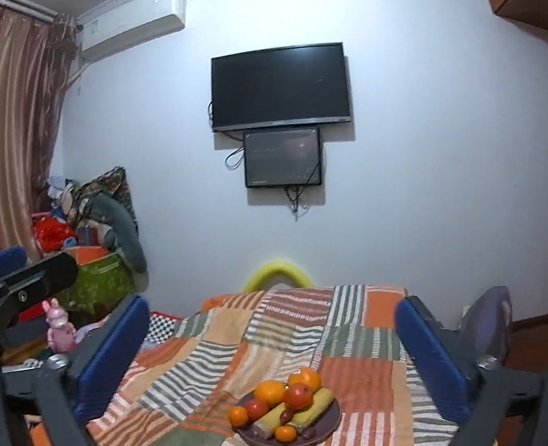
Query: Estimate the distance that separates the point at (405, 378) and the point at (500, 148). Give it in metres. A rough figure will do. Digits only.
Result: 1.43
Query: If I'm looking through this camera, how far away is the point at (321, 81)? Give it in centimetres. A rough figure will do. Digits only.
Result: 135
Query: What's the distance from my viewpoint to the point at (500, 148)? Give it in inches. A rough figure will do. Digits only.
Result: 49
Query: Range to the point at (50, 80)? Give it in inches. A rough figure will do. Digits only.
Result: 60
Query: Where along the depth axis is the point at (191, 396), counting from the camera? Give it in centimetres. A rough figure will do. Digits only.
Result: 51
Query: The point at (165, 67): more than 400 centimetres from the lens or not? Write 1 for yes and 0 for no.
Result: 0
